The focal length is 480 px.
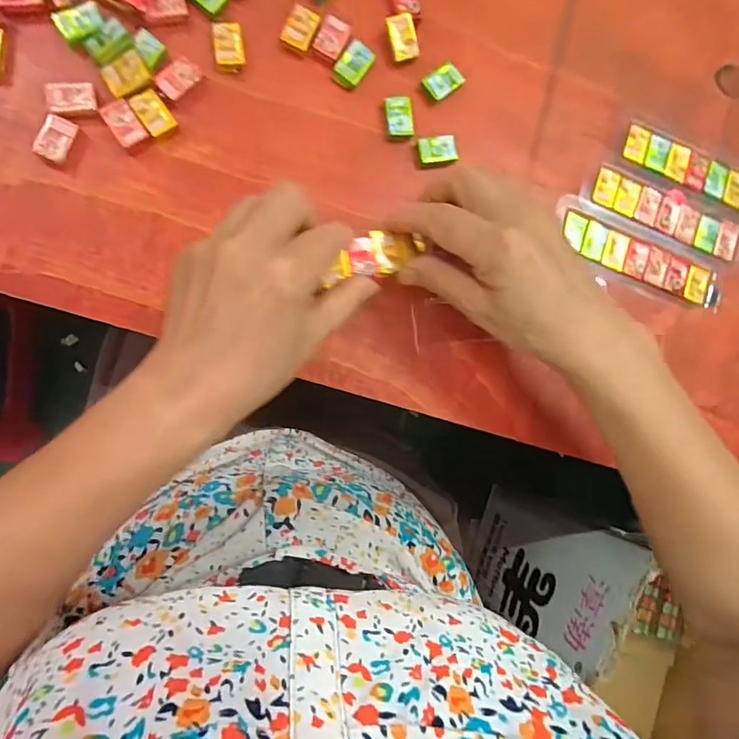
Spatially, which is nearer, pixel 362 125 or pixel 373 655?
pixel 373 655

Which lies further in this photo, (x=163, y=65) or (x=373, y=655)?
(x=163, y=65)

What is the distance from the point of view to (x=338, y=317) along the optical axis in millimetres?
257

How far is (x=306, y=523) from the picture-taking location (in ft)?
1.05

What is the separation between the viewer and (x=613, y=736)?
19.6 cm

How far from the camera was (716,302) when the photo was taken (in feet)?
1.15

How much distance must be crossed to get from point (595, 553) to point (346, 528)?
268mm

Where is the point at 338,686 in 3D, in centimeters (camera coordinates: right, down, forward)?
(-1.2, 12.7, 19.4)

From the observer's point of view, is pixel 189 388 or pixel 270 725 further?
pixel 189 388

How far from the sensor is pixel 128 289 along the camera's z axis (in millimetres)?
292

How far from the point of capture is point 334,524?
32.5cm

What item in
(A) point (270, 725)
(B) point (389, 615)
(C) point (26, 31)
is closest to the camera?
(A) point (270, 725)

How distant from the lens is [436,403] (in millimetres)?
322

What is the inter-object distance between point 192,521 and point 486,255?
247 millimetres

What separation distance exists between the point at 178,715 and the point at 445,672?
0.356 ft

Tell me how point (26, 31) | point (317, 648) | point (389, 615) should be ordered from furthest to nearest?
point (26, 31)
point (389, 615)
point (317, 648)

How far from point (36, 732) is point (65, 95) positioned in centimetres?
31.3

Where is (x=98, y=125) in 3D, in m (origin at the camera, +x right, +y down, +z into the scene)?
(-0.161, -0.145, 0.288)

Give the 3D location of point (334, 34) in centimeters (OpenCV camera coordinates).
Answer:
(-2.3, -21.5, 31.1)

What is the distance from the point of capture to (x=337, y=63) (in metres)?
0.31

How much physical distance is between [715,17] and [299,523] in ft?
1.58

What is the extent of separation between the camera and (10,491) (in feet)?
0.71

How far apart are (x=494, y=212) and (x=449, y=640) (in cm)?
21.0
